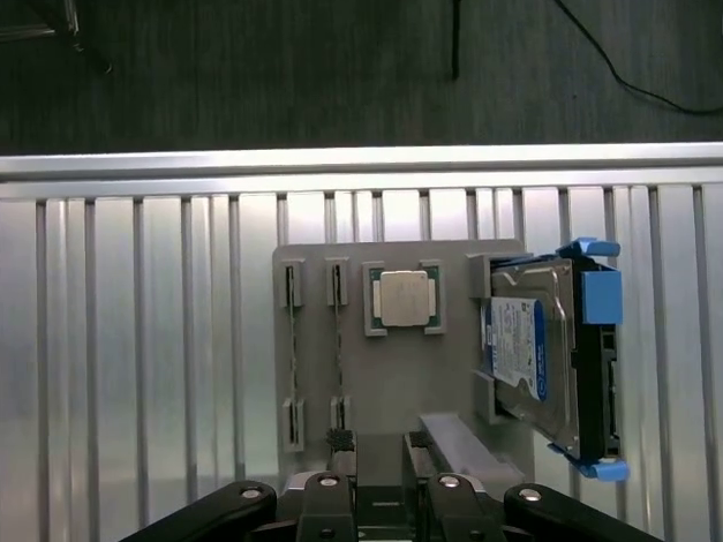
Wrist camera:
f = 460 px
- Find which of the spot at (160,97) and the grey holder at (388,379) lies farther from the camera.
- the spot at (160,97)
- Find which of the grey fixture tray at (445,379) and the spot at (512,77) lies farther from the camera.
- the spot at (512,77)
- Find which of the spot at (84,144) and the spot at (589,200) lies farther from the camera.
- the spot at (84,144)
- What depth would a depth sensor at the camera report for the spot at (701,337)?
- 39.2cm
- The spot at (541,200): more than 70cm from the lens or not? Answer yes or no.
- no
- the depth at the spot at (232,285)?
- 37.7cm
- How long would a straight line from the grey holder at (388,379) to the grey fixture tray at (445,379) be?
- 4.7cm
